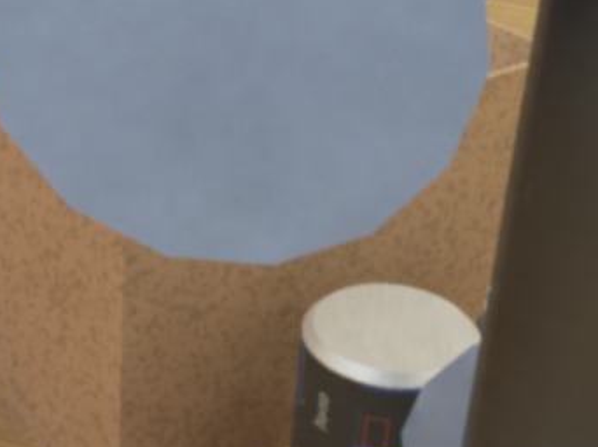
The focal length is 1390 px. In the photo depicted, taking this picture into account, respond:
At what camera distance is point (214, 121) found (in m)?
0.30

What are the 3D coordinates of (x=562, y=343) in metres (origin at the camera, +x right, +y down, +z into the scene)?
(0.074, 0.034, 0.387)

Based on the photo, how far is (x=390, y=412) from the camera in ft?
1.77

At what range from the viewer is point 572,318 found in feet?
1.25

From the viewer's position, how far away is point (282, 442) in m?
0.66

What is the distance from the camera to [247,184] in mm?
306

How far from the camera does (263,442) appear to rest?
650 millimetres

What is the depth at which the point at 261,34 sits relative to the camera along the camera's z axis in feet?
0.95

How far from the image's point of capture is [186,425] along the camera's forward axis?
0.61 m
